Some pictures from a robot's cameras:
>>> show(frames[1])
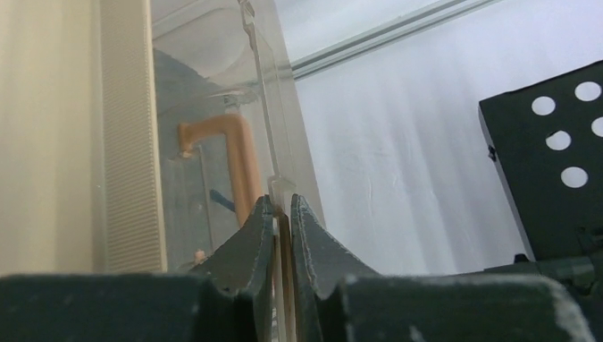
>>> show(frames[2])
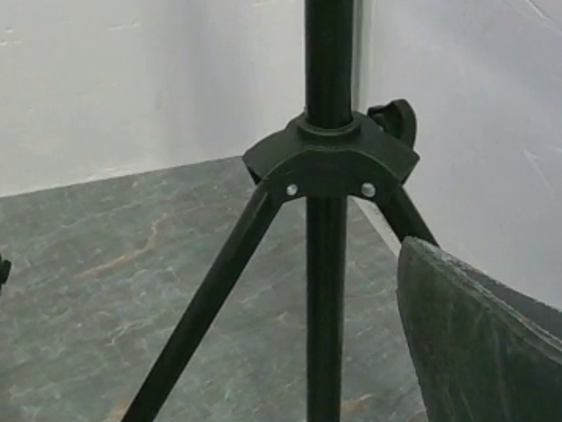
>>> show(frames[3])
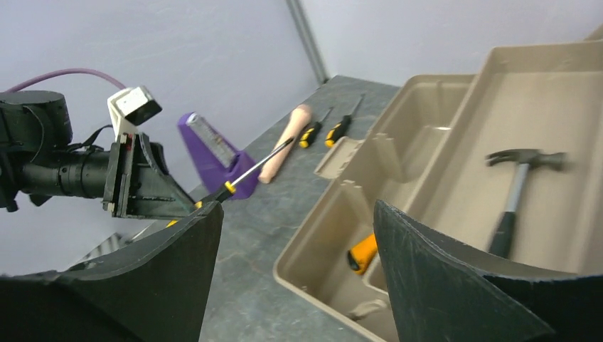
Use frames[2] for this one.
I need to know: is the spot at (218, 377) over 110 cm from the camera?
no

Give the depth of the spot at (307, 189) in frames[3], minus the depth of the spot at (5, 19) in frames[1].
37 cm

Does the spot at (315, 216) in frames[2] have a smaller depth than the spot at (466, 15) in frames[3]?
yes

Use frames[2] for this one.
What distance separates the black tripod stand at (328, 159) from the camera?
27 cm

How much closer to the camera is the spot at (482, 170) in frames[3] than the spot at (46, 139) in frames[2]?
38 cm

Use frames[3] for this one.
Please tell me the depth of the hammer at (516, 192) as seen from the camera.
29 cm

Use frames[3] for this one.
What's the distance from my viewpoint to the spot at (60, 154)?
35 cm

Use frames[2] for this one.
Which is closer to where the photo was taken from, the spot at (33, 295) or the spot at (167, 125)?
the spot at (33, 295)

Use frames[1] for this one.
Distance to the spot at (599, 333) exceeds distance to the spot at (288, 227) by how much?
27 cm

